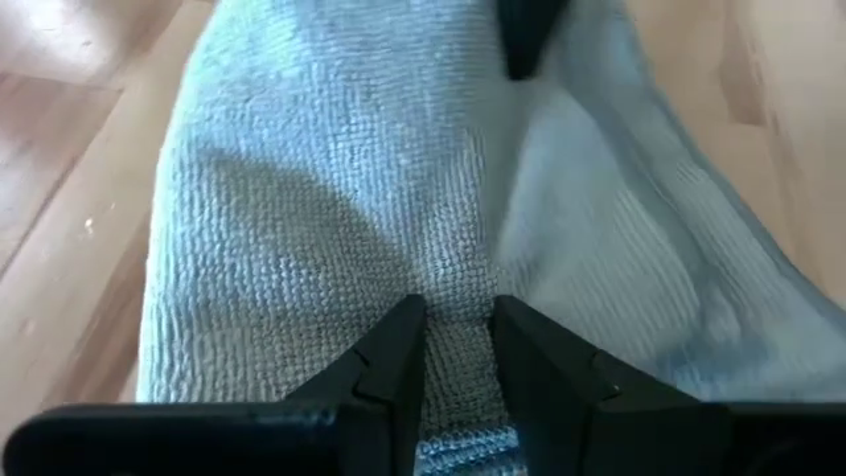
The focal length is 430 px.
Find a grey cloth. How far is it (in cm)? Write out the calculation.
Pixel: (380, 176)
Edges: (152, 236), (768, 236)
Span in the image = 768 - 152 = 616 px
Physical span ≈ 16.8 cm
Depth = focal length × physical span / span in the image = 430 × 16.8 / 616 = 11.7 cm
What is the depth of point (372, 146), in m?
0.125
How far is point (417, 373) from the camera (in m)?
0.080
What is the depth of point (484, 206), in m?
0.118
